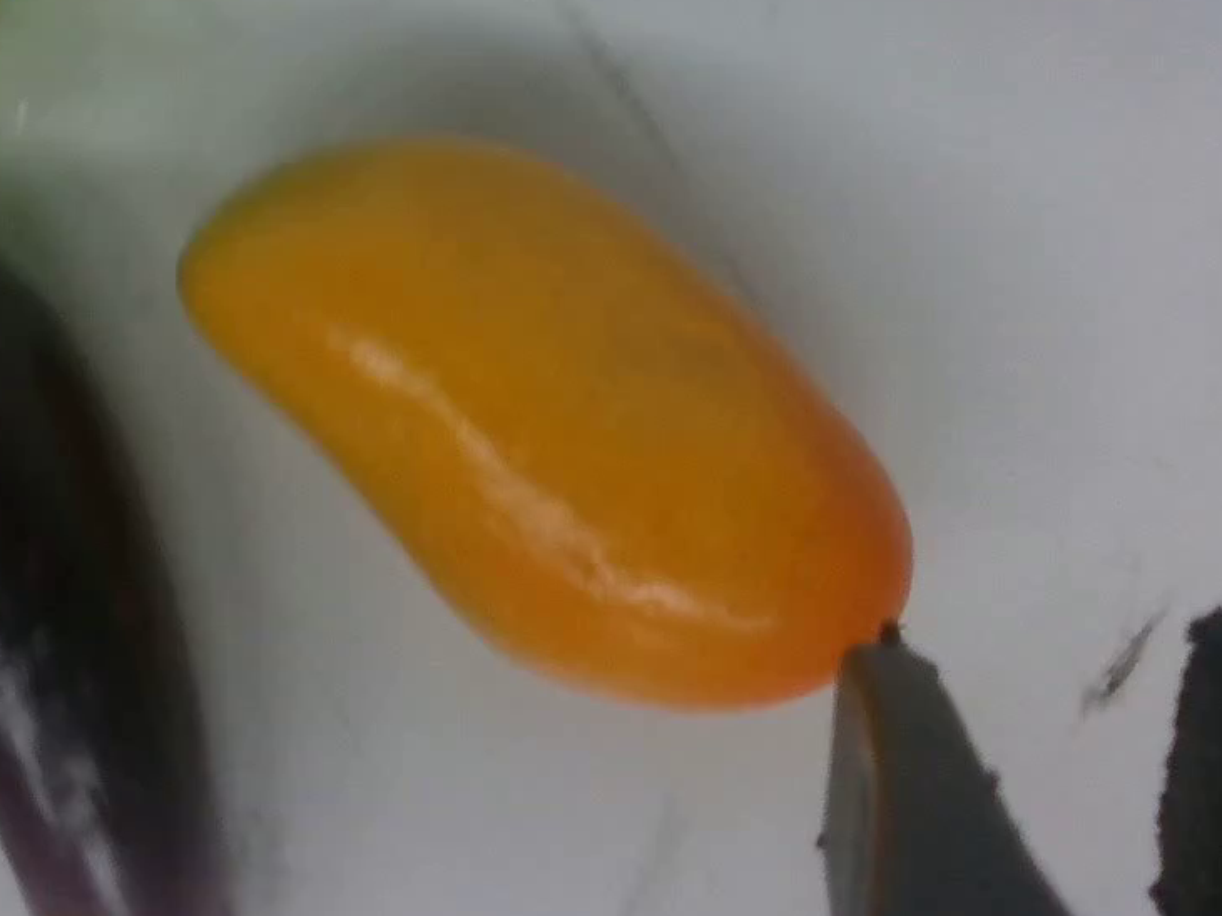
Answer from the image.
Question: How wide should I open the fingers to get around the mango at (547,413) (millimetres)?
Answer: 63 mm

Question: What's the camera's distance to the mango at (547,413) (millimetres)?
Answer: 219 mm

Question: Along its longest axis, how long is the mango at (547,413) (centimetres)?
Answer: 11.0 cm

